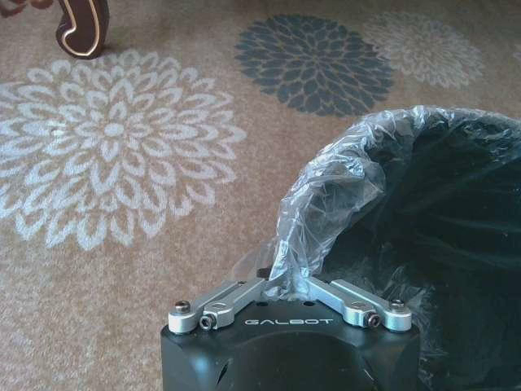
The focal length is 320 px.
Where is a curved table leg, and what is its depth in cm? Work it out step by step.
Pixel: (82, 28)
Edges: (57, 29), (106, 29)
Size in the image = 106 - 57 = 49 px
True size ≈ 8.8 cm
Depth = focal length × true size / size in the image = 320 × 8.8 / 49 = 57.5 cm
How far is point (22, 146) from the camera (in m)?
0.510
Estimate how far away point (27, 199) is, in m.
0.466
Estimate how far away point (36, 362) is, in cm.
36.6
